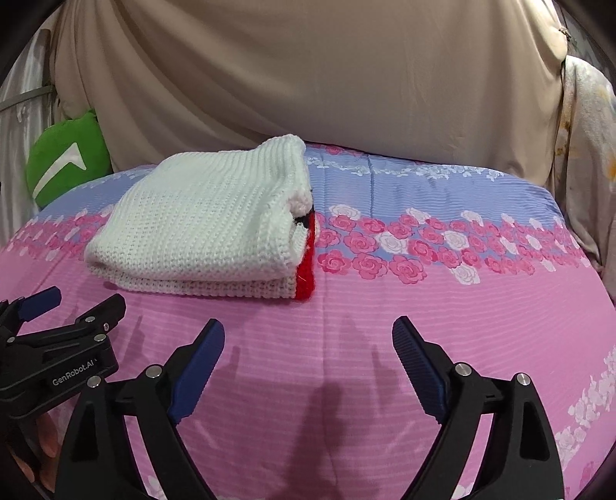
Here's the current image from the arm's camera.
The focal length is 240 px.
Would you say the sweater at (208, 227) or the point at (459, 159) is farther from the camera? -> the point at (459, 159)
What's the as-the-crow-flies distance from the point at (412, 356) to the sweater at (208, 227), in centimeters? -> 15.6 cm
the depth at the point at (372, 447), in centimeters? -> 9.7 cm
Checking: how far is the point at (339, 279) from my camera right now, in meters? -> 0.200 m
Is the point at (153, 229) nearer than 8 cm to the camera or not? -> no
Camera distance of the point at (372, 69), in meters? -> 0.317 m
